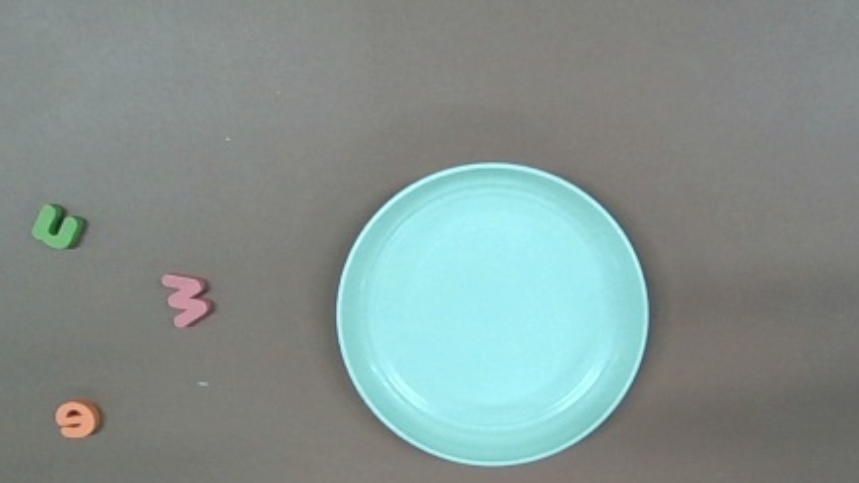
For my lab report, what is the width of the blue plate at <493, 311>? Don't use digits. Answer: eight inches
